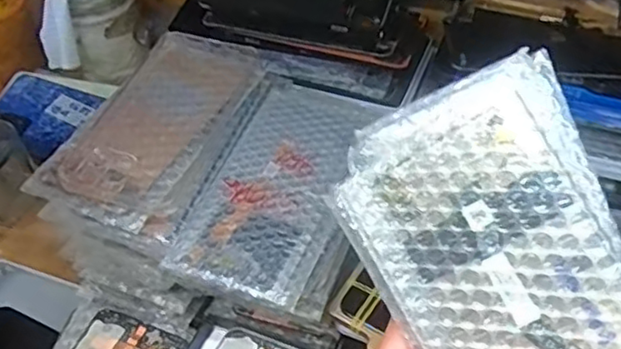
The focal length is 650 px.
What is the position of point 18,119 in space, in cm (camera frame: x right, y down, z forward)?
(-25.5, -4.8, 56.9)

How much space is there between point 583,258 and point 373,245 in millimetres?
84

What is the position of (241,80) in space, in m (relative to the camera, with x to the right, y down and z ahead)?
(-0.050, -0.067, 0.466)

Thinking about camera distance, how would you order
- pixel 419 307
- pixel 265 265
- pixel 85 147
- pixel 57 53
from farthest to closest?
pixel 57 53
pixel 85 147
pixel 265 265
pixel 419 307

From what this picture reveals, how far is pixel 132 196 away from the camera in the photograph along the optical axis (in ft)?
1.318

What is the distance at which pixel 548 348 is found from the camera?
0.823ft

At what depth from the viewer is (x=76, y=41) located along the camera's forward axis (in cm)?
59.1

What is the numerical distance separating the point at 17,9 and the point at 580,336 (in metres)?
0.568

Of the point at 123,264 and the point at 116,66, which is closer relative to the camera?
the point at 123,264

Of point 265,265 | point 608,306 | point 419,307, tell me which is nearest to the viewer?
point 608,306

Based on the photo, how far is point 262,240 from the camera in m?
0.393

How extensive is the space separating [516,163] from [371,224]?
2.60 inches

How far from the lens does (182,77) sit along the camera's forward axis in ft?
1.562

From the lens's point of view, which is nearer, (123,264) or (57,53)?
(123,264)

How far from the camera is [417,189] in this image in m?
0.273

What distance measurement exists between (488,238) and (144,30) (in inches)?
17.50

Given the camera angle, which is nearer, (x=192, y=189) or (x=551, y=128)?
(x=551, y=128)

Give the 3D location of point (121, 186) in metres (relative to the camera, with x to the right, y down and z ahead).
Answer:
(-0.118, 0.008, 0.405)

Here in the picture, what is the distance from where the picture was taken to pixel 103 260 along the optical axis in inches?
17.99

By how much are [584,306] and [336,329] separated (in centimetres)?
20.5

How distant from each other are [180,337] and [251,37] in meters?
0.234

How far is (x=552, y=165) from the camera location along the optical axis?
0.252 metres

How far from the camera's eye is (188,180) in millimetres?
418
